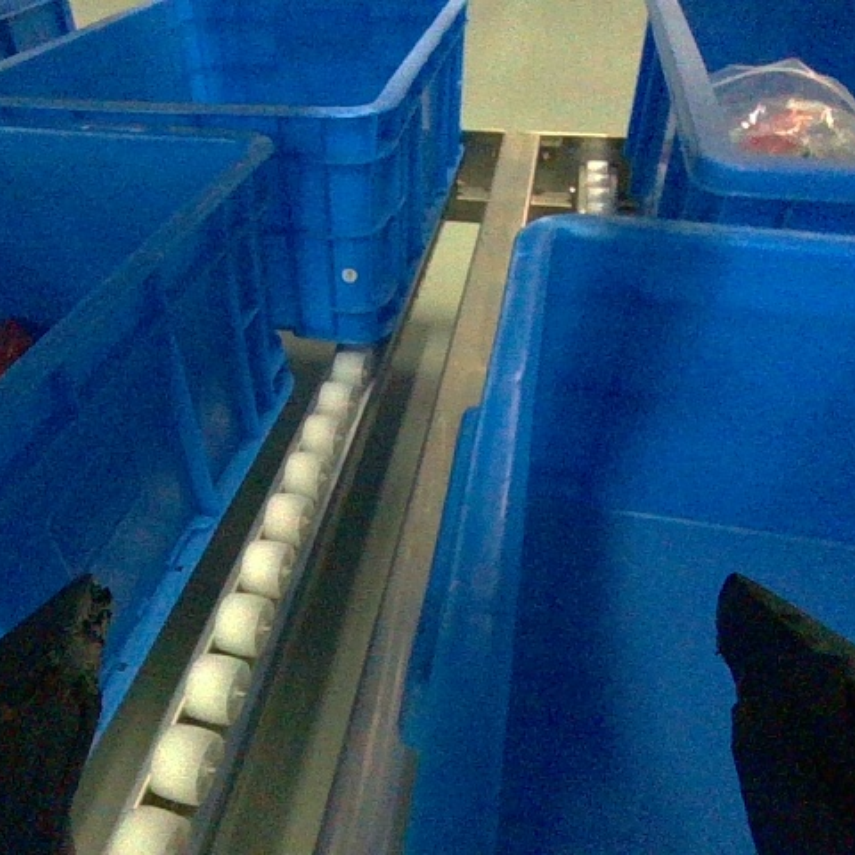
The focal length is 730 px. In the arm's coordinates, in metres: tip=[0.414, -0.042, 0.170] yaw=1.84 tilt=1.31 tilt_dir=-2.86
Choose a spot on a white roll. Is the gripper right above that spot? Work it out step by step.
White roll: at (189, 752)
Going straight down, the gripper lands at: (417, 754)
Offset right in the picture ≈ -0.096 m
Offset up in the picture ≈ 0.072 m
Picture right, in the arm's axes = (cos(yaw), sin(yaw)) = (cos(1.84), sin(1.84)) = (-0.266, 0.964)
Picture up, in the arm's axes = (-sin(yaw), cos(yaw)) = (-0.964, -0.266)
Move = offset right · picture right + offset up · picture up = -0.096 · (-0.266, 0.964) + 0.072 · (-0.964, -0.266) = (-0.044, -0.112) m
Target = tip + move = (0.414, -0.042) + (-0.044, -0.112) = (0.370, -0.154) m
Length of the move = √((-0.044)² + (-0.112)²) = 0.120 m
Lined up (within 0.02 m)? 0.120 ≥ 0.02, so no
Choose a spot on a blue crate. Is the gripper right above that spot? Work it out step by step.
Blue crate: at (688, 419)
Going straight down, the gripper lands at: (417, 754)
Offset right in the picture ≈ 0.141 m
Offset up in the picture ≈ 0.190 m
Picture right, in the arm's axes = (cos(yaw), sin(yaw)) = (cos(1.84), sin(1.84)) = (-0.266, 0.964)
Picture up, in the arm's axes = (-sin(yaw), cos(yaw)) = (-0.964, -0.266)
Move = offset right · picture right + offset up · picture up = 0.141 · (-0.266, 0.964) + 0.190 · (-0.964, -0.266) = (-0.221, 0.085) m
Target = tip + move = (0.414, -0.042) + (-0.221, 0.085) = (0.193, 0.043) m
Length of the move = √((-0.221)² + 0.085²) = 0.237 m
Lined up (within 0.02 m)? 0.237 ≥ 0.02, so no
